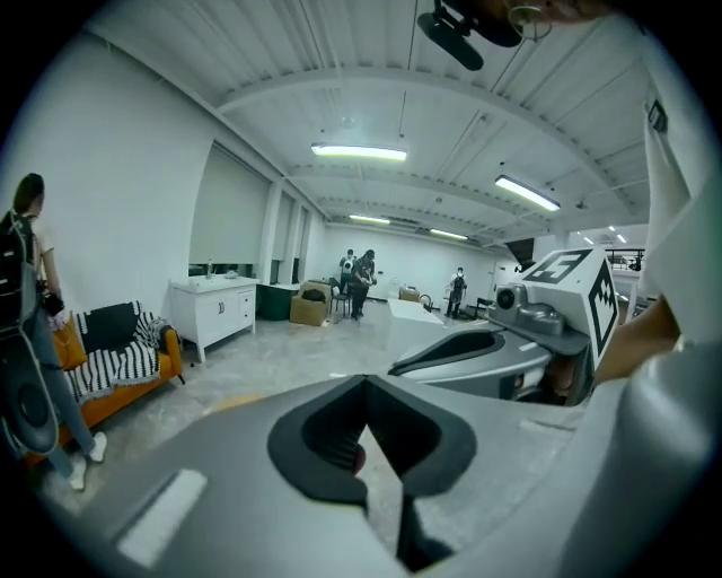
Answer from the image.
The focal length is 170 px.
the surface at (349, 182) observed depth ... 3.21m
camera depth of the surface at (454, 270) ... 4.91m
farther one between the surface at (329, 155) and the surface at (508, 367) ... the surface at (329, 155)
